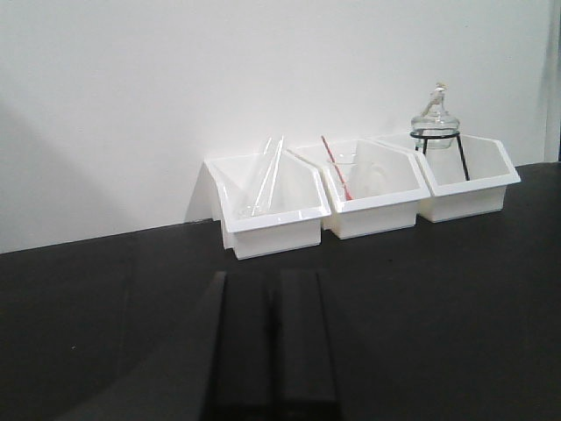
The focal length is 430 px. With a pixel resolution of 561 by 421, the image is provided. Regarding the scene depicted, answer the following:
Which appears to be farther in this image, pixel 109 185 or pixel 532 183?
pixel 532 183

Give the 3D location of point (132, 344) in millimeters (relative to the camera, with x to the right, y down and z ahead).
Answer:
(-146, 161, 456)

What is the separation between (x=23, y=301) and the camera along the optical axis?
1.849ft

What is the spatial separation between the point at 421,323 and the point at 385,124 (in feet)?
1.626

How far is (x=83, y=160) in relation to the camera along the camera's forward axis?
2.399 ft

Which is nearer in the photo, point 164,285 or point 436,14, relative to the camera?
point 164,285

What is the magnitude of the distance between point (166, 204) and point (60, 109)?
0.765 ft

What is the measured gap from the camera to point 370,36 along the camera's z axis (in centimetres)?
80.5

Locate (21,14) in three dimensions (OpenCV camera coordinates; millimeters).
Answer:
(-380, -269, 659)

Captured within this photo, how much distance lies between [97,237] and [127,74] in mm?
287

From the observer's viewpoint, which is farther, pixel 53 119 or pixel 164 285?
pixel 53 119

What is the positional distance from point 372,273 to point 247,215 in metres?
0.274

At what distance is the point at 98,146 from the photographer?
2.402 ft

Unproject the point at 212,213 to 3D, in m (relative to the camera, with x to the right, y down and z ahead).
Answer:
(-0.110, 0.042, 0.807)

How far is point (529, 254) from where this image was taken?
566 millimetres

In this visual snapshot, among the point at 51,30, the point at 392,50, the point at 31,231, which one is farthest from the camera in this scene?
the point at 392,50

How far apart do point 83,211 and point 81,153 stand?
0.101 metres

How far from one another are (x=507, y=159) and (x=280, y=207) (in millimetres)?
378

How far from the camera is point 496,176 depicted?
26.78 inches

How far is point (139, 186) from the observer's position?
2.510 ft

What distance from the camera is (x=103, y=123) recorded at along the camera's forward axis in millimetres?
725

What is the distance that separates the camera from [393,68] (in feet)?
2.731

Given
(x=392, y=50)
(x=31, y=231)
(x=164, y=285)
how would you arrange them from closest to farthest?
(x=164, y=285)
(x=31, y=231)
(x=392, y=50)
